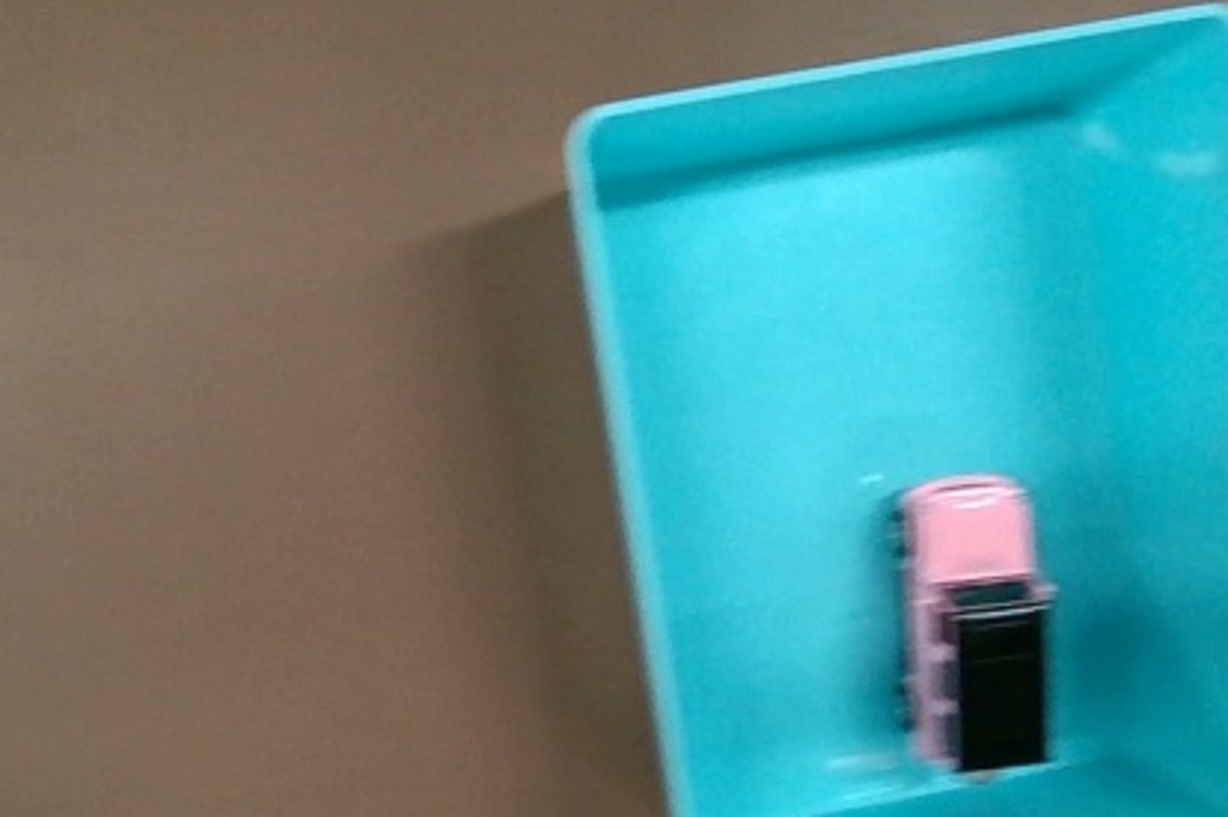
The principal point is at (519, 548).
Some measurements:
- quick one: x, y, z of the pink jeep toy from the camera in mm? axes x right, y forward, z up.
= (191, 480, -22)
